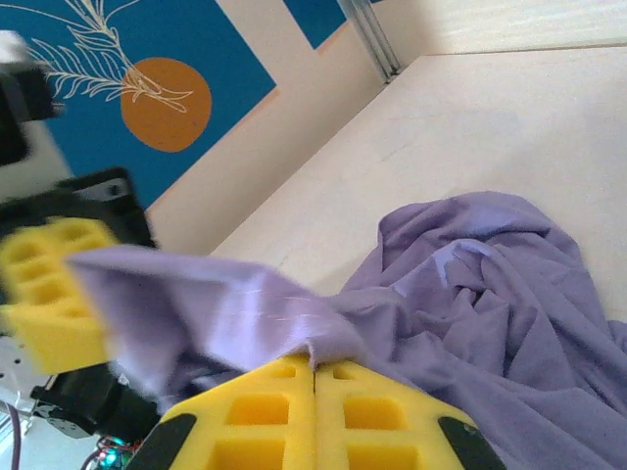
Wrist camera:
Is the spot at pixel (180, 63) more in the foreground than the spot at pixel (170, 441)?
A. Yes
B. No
B
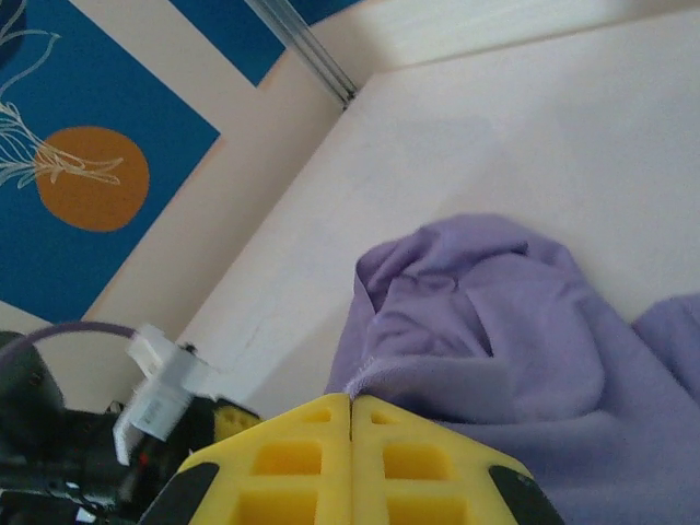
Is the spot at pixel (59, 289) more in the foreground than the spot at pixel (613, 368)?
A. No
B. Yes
A
